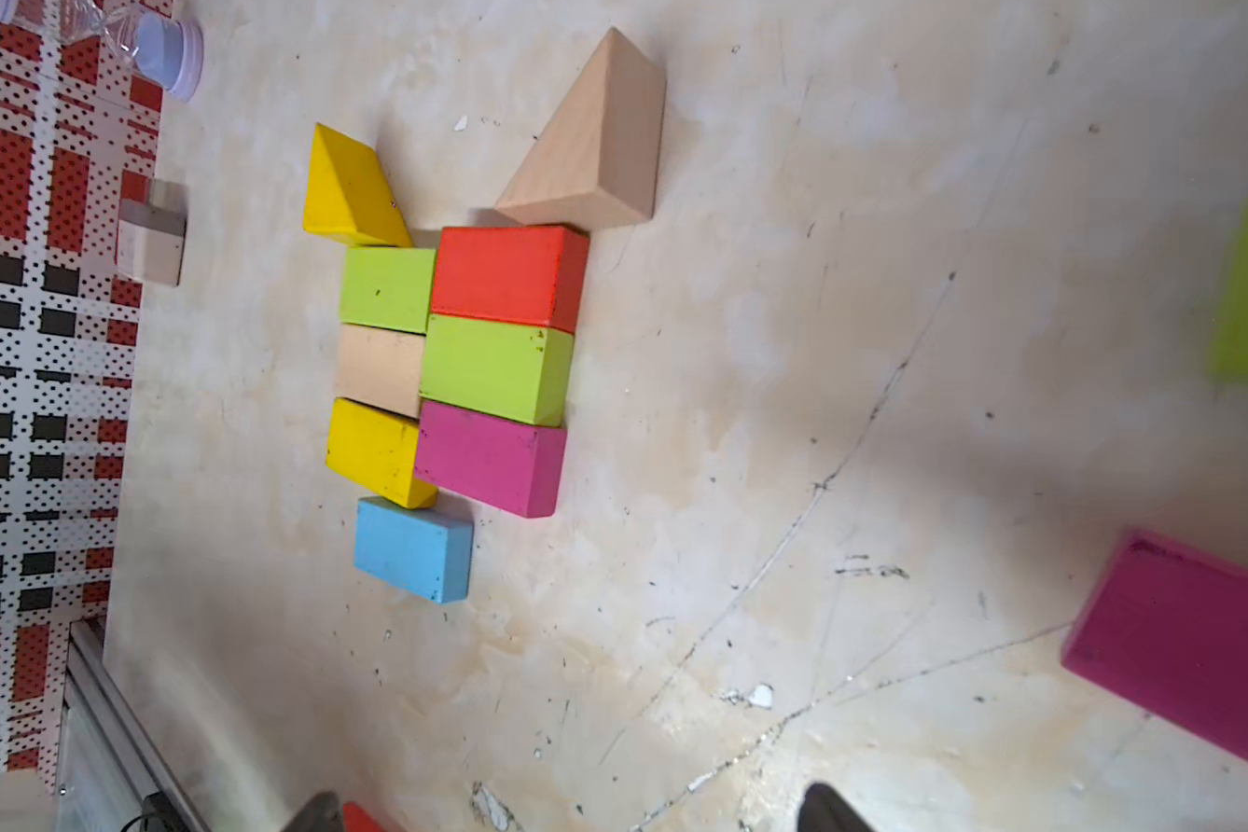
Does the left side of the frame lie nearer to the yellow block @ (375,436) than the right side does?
yes
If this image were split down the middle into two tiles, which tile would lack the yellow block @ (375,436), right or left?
right
